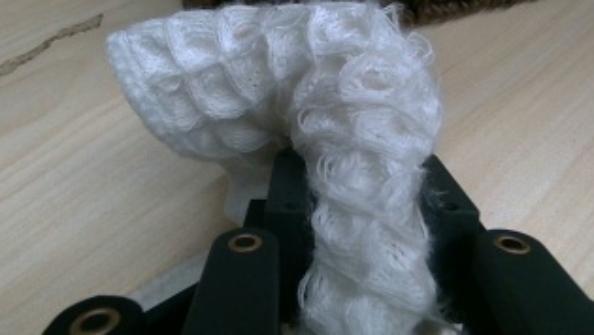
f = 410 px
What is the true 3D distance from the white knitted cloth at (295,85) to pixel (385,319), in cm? about 4.3 centimeters
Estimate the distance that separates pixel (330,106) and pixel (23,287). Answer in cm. about 10.9 centimeters
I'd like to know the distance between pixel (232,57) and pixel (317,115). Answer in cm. about 2.0 centimeters
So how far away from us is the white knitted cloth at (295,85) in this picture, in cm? about 7.5 centimeters
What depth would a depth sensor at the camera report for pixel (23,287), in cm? about 12.2 centimeters
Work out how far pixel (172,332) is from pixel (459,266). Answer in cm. about 5.0 centimeters
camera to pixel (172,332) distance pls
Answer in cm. about 6.7 centimeters
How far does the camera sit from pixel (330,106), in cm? about 7.0 centimeters
